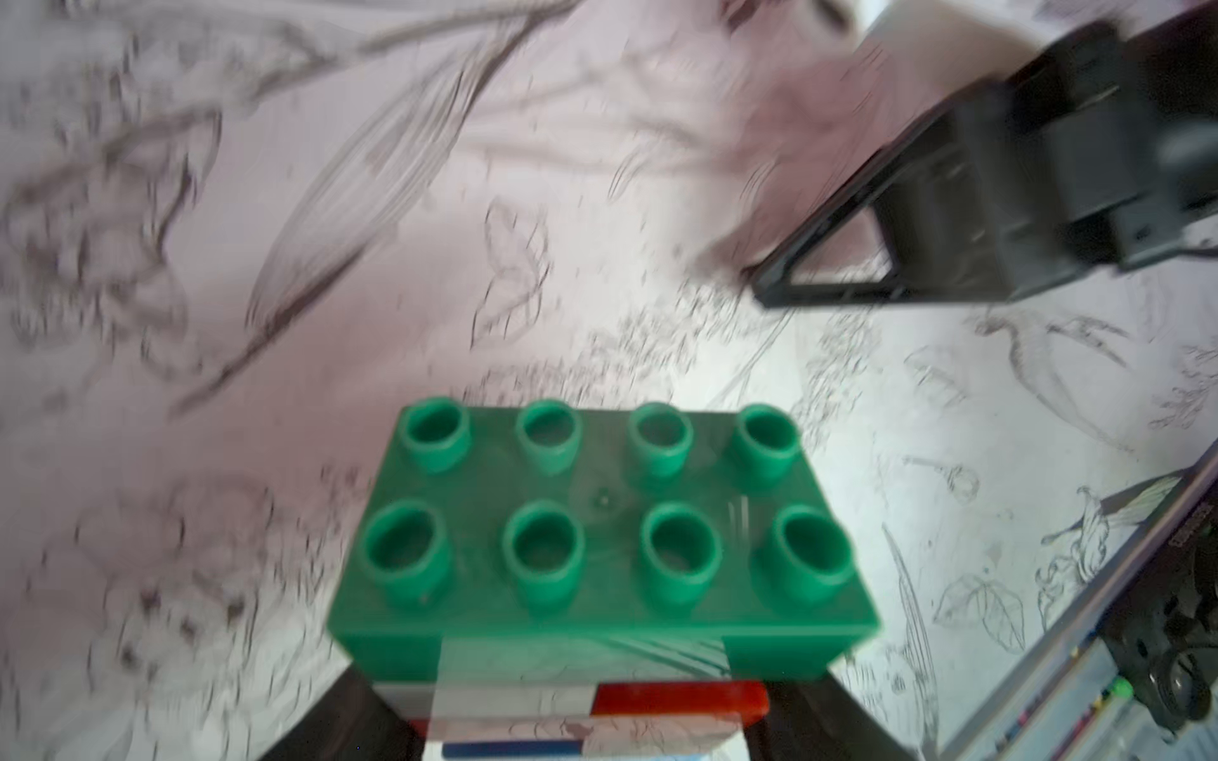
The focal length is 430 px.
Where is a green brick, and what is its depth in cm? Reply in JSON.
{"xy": [479, 505], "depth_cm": 5.9}
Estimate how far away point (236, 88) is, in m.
0.18
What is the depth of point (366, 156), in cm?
18.9
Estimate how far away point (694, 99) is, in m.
0.23
